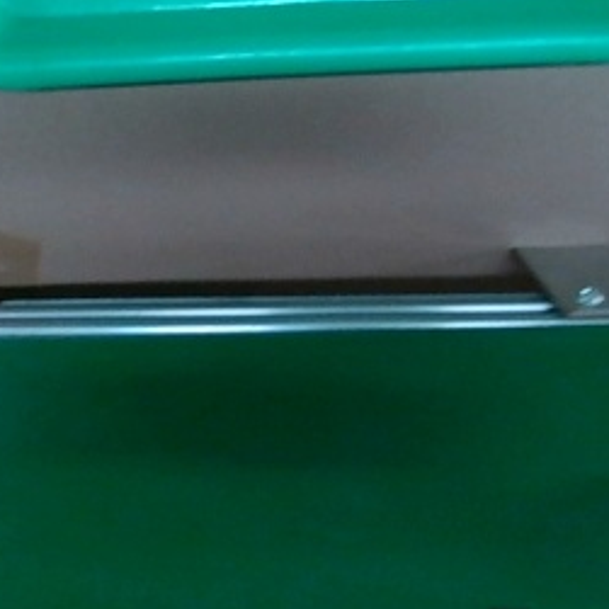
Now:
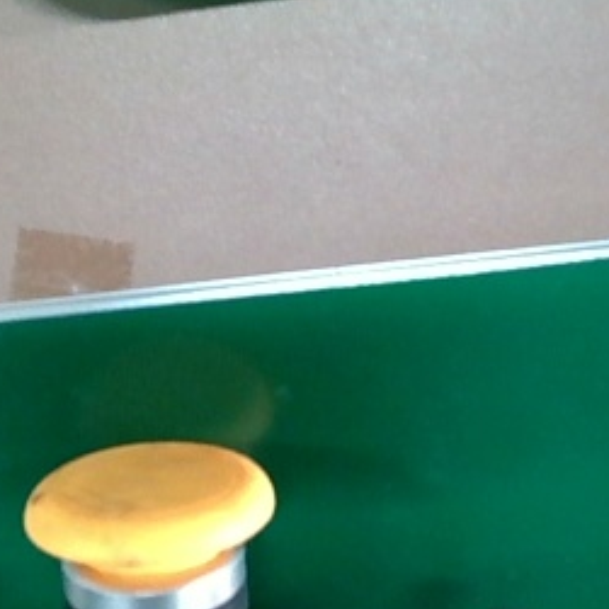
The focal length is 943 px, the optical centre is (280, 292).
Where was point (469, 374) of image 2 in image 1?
[208, 389]
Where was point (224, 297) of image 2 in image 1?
[66, 335]
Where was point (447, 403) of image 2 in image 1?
[195, 404]
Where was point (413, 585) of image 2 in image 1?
[174, 498]
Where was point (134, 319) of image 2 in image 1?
[14, 343]
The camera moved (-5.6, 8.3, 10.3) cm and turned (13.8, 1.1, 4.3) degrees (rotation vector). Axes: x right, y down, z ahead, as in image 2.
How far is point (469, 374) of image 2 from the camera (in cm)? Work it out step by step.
Same point in image 1: (208, 389)
Lens distortion: small
With the camera's turn undone = (208, 389) rotated by (-13.8, -1.1, -4.3) degrees = (202, 636)
Parallax in x = 202 - 469 = -267 px
Pixels from centre = 202 - 280 = -78 px
Depth = (focal length * move right - pixels from centre * move ahead) / parallax = (943 * (-5.6) - (-78) * 10.3) / (-267) = (-5280.8 - (-803.4)) / (-267) = -4477.4 / (-267) = 16.8 cm
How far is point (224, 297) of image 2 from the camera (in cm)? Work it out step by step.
Same point in image 1: (66, 335)
Lens distortion: small
With the camera's turn undone = (66, 335) rotated by (-13.8, -1.1, -4.3) degrees = (50, 588)
Parallax in y = 588 - 297 = 291 px
Pixels from centre = 588 - 292 = 296 px
Depth = (focal length * move down - pixels from centre * move ahead) / parallax = (943 * 8.3 - 296 * 10.3) / 291 = (7826.9 - 3048.8) / 291 = 4778.1 / 291 = 16.4 cm
